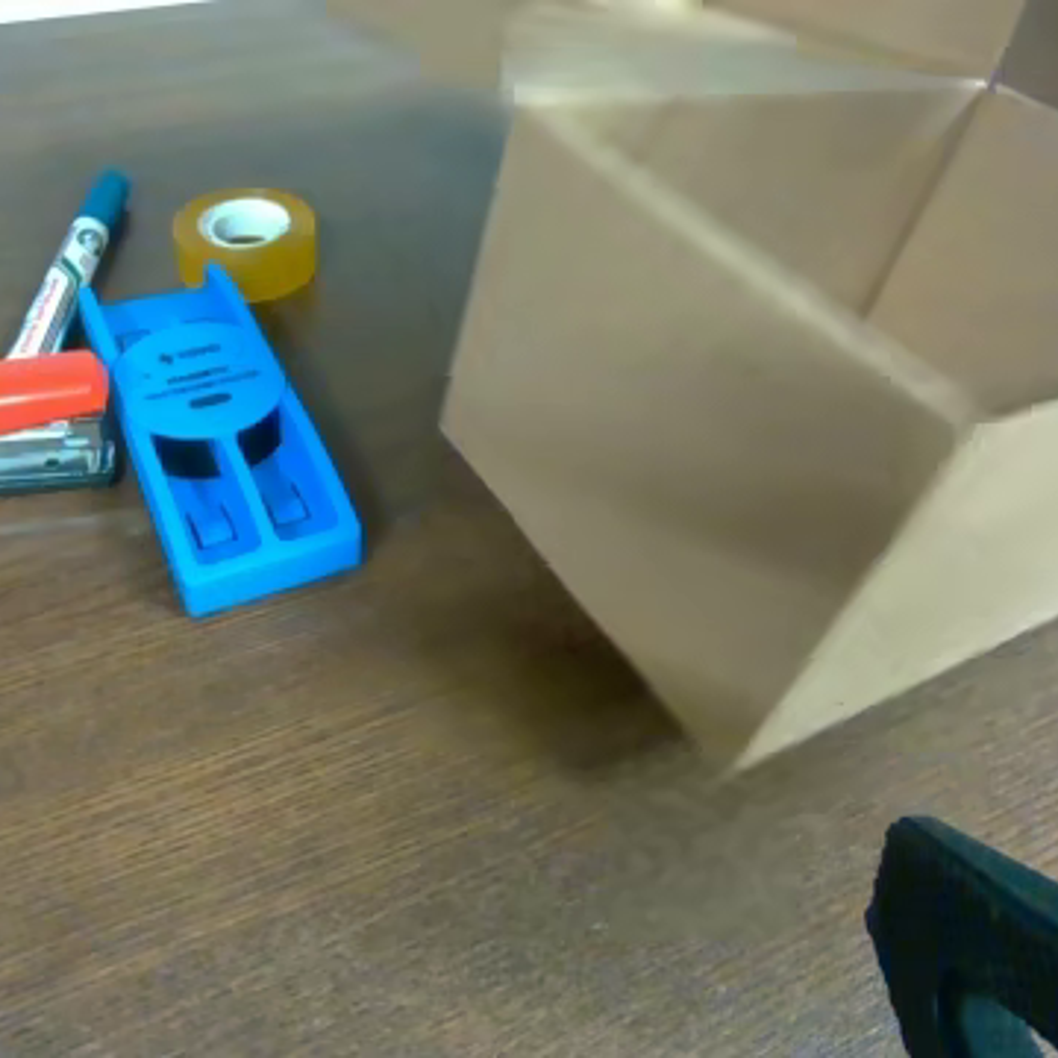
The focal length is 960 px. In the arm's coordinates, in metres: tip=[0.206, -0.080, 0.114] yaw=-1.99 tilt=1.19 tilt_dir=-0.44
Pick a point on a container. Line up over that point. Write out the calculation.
Container: pixel (771, 442)
Going straight down, the gripper lands: below the picture
Gap right in the picture: about 0.067 m
Gap up in the picture: about 0.095 m
Picture right, in the arm's axes = (cos(yaw), sin(yaw)) = (cos(-1.99), sin(-1.99)) = (-0.407, -0.913)
Picture up, in the arm's axes = (-sin(yaw), cos(yaw)) = (0.913, -0.407)
Move = gap right * picture right + gap up * picture up = 0.067 * (-0.407, -0.913) + 0.095 * (0.913, -0.407) = (0.059, -0.100) m
Goal = tip + move = (0.206, -0.080) + (0.059, -0.100) = (0.265, -0.180) m
Distance to move = sqrt(0.059^2 + (-0.100)^2) = 0.116 m
Lined up before the move (within 0.02 m)? 0.116 >= 0.02, so no
